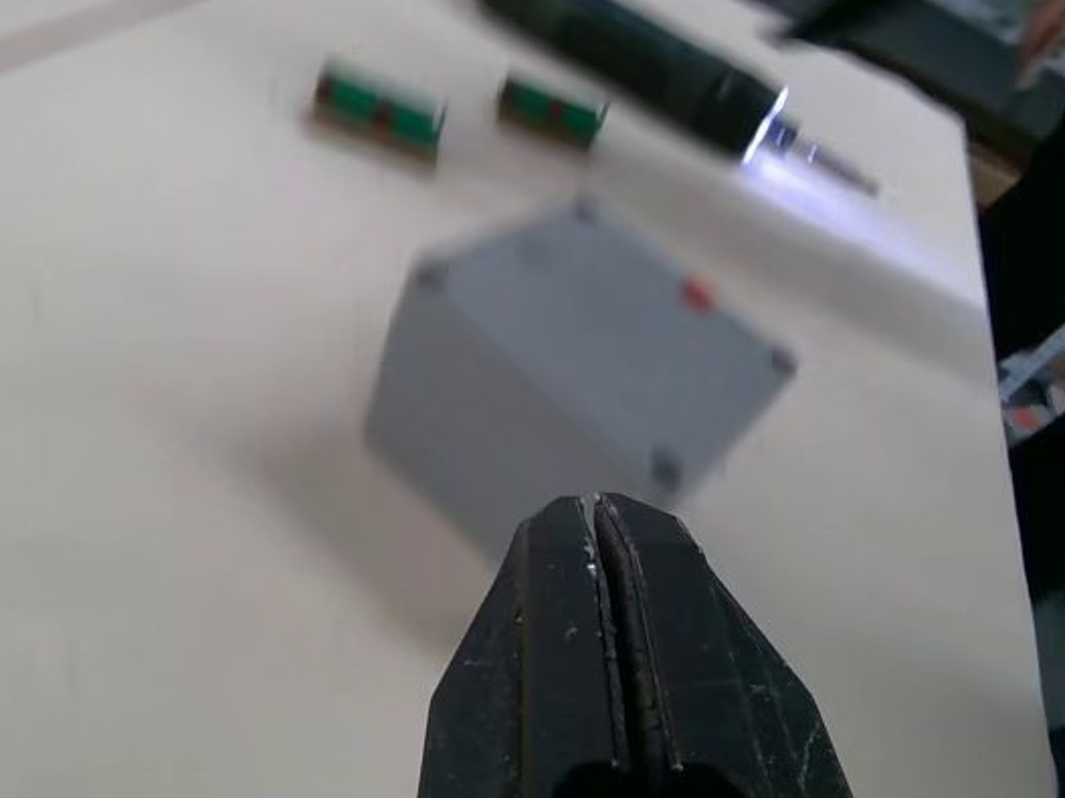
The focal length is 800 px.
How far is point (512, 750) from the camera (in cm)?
6.0
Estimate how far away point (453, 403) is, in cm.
19.2
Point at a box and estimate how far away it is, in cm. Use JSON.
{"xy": [574, 376], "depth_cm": 17.9}
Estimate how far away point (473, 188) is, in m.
0.311
